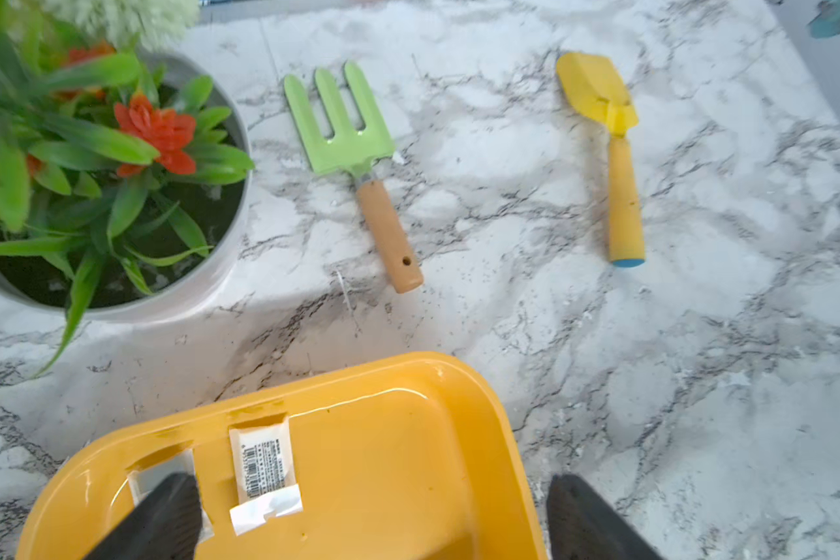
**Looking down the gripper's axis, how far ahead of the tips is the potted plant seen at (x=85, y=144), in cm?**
7.1 cm

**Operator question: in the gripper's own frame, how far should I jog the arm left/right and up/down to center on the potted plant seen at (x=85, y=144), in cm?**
left by 8.7 cm, up by 5.3 cm

